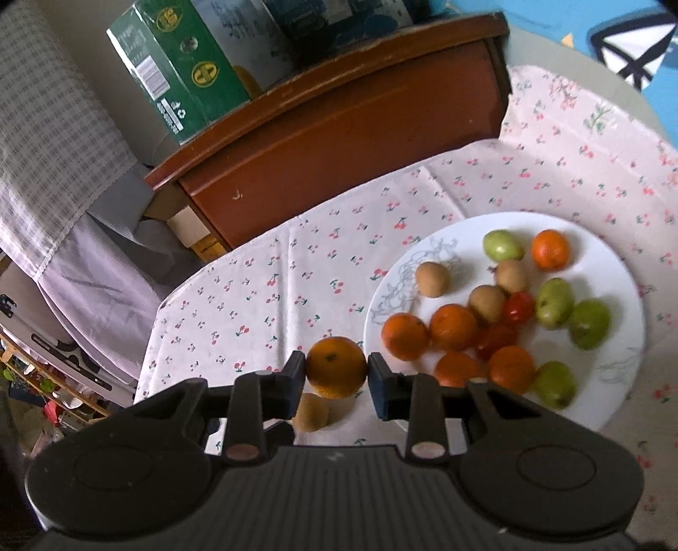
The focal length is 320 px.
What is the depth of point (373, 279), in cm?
28.6
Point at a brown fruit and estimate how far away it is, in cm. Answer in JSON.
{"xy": [434, 280], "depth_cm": 22.1}
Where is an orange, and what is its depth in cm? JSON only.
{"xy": [403, 332], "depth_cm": 19.2}
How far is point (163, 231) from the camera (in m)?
0.557
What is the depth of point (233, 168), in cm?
36.4
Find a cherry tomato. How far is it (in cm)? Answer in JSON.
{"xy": [519, 308], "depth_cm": 17.1}
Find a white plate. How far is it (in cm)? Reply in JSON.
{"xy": [594, 272], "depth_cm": 17.2}
